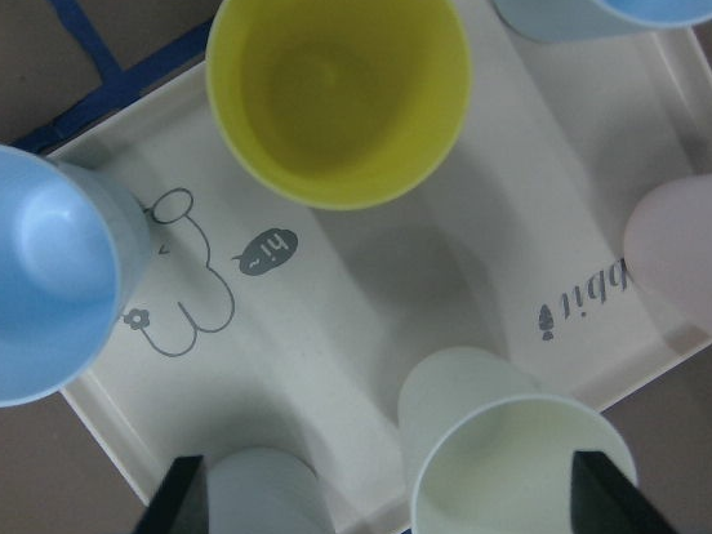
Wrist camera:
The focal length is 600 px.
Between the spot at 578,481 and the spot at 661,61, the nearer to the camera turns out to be the spot at 578,481.
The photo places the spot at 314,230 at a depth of 10.2 inches.
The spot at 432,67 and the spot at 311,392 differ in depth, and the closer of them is the spot at 432,67.
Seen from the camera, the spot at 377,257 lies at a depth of 10.5 inches.
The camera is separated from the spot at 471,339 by 10.9 inches.
